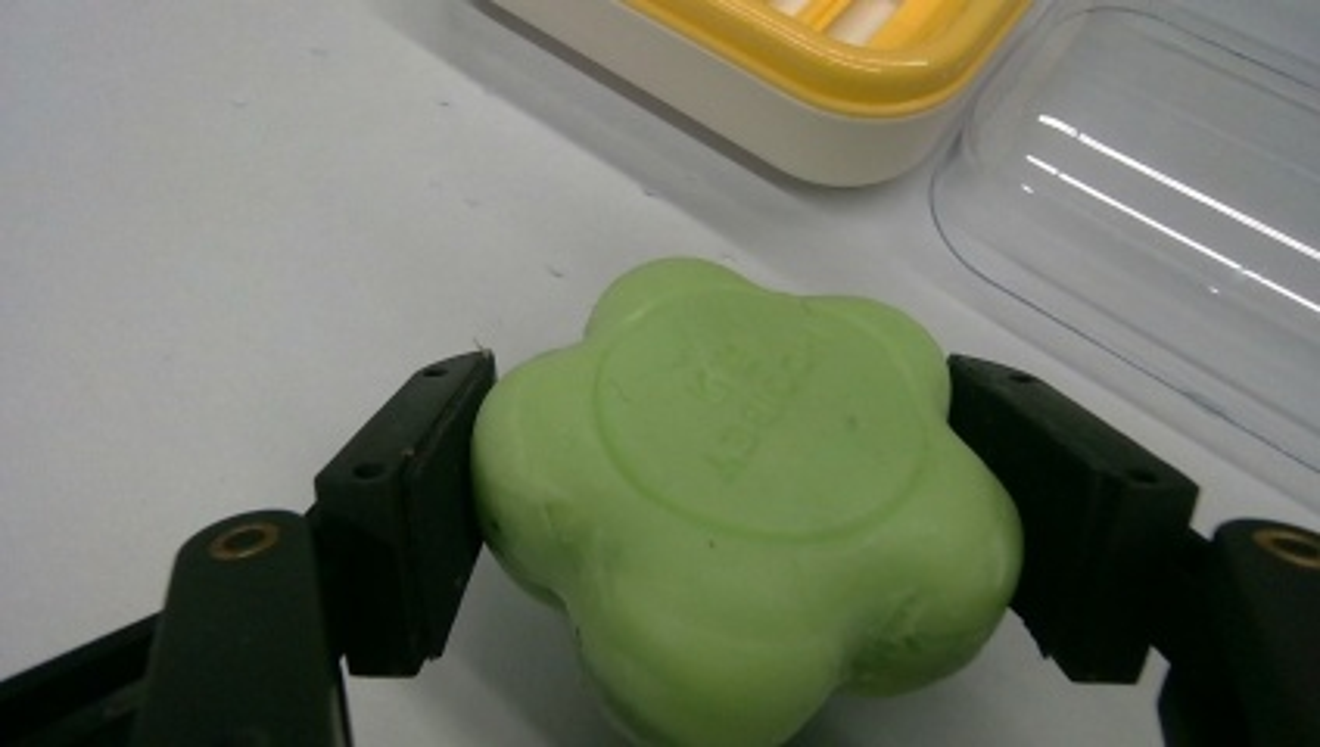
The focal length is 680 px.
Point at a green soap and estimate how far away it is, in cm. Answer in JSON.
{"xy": [739, 499], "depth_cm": 6.6}
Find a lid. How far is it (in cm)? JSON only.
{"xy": [1125, 194], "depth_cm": 14.4}
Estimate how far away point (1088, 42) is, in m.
0.162
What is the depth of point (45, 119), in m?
0.153
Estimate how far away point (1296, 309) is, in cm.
13.3
